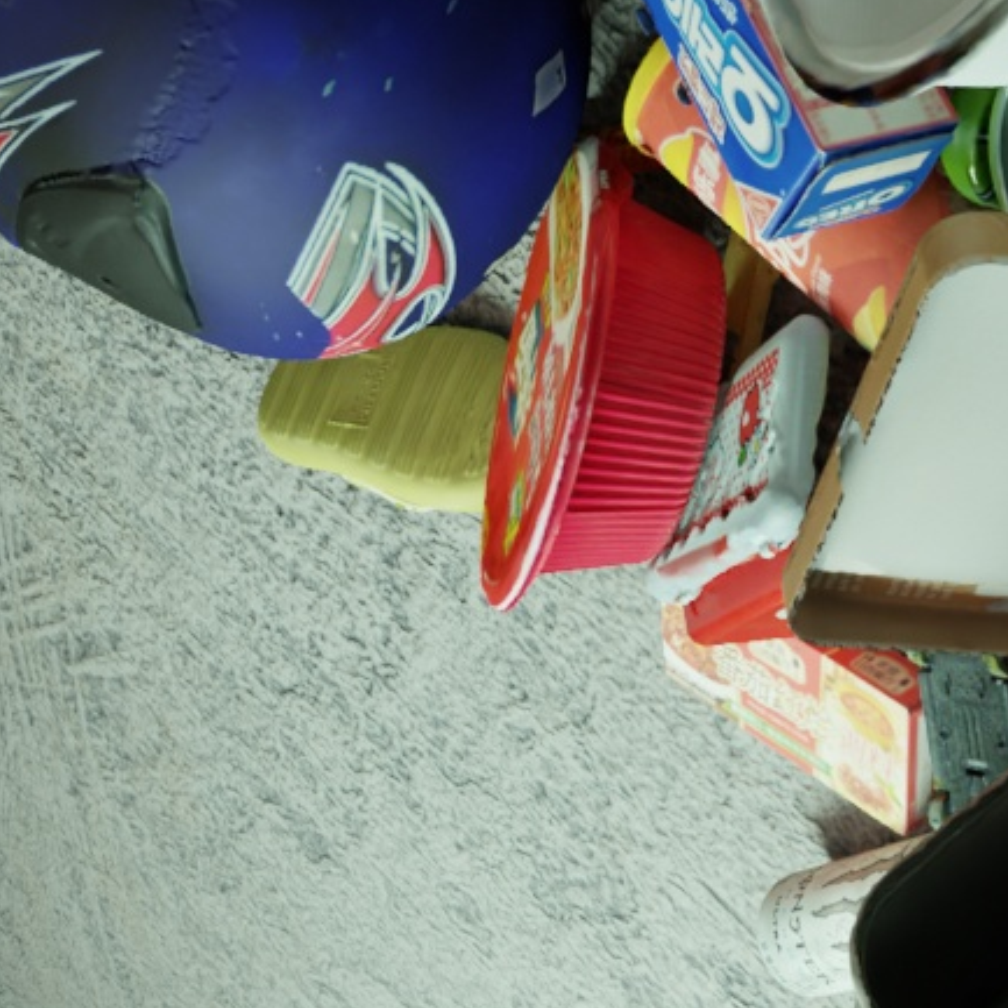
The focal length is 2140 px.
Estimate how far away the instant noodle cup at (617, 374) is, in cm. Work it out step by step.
Endpoints: (615, 140), (512, 608)
True span ≈ 19.3 cm
Span in pixels = √((615 − 512)² + (608 − 140)²) = 479 px
Distance = focal length × true span ÷ span in pixels = 2140 × 19.3 ÷ 479 = 86.2 cm
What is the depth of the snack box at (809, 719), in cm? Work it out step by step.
Endpoints: (659, 610), (926, 793)
True span ≈ 14.4 cm
Span in pixels = √((926 − 659)² + (793 − 610)²) = 324 px
Distance = focal length × true span ÷ span in pixels = 2140 × 14.4 ÷ 324 = 95.1 cm
